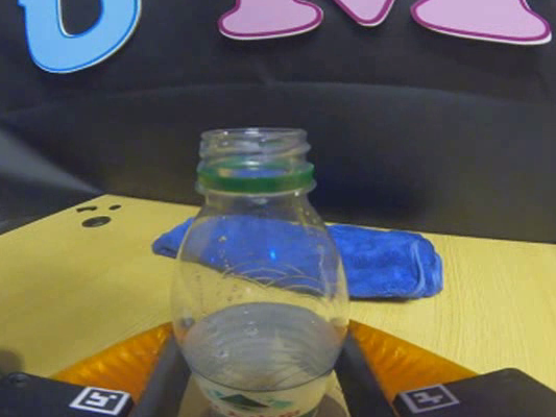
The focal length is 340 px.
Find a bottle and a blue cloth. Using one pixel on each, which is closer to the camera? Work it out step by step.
Bottle: pixel (261, 277), depth ≈ 9.8 cm
Blue cloth: pixel (390, 259), depth ≈ 33.0 cm
Depths: 9.8 < 33.0
Answer: bottle
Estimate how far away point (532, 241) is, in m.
0.394
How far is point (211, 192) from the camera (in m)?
0.098
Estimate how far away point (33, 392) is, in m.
0.069
